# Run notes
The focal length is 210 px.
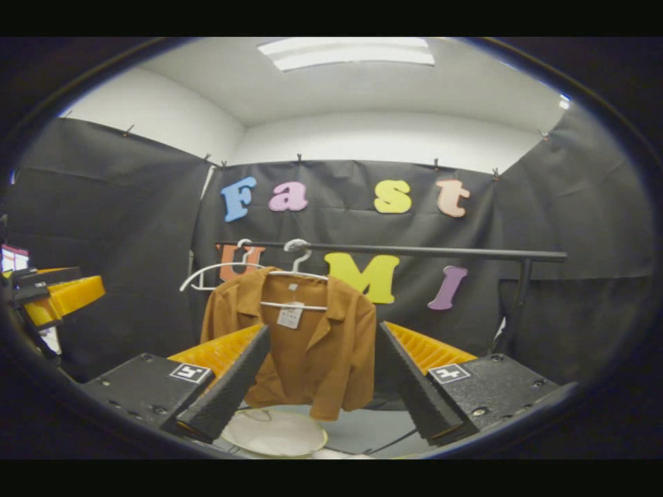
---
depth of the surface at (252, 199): 112.8 cm.
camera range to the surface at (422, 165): 101.1 cm.
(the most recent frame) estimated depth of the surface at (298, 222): 107.9 cm.
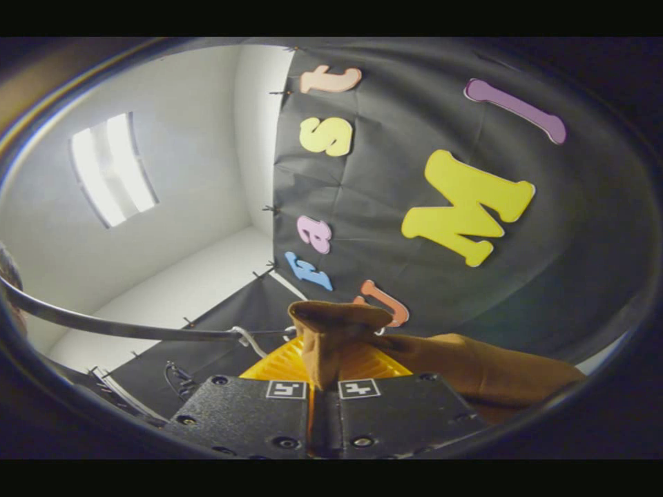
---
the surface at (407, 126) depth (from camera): 41.4 cm.
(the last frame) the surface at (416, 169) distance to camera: 49.2 cm.
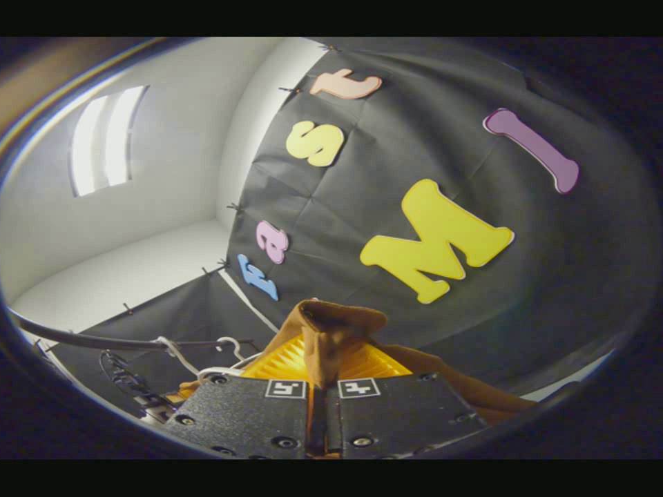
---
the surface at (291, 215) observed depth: 73.4 cm.
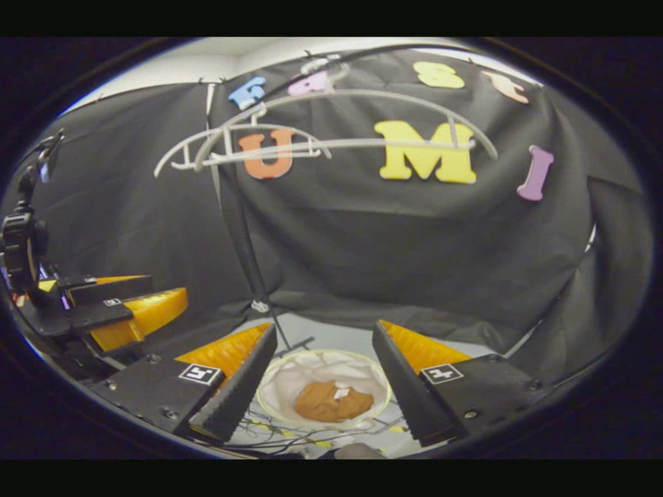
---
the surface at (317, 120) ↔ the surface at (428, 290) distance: 103.2 cm.
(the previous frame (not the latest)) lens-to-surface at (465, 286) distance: 48.5 cm.
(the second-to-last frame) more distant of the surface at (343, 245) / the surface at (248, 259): The surface at (248, 259).
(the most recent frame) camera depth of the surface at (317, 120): 68.0 cm.
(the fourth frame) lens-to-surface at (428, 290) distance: 96.2 cm.
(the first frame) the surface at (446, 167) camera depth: 98.0 cm.
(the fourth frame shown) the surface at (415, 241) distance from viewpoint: 85.5 cm.
